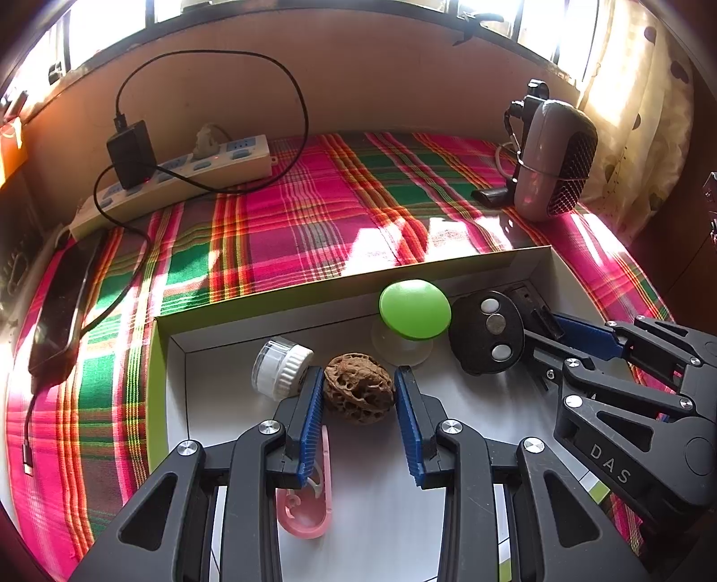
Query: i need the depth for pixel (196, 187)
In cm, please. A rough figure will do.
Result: 22 centimeters
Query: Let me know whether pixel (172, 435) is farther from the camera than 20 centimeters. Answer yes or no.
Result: no
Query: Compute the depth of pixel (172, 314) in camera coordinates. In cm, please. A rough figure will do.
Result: 10 centimeters
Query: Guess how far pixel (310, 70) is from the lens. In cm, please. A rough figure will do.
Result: 25 centimeters
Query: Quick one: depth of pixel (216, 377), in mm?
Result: 123 millimeters
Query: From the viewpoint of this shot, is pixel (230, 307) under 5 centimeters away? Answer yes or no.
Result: no
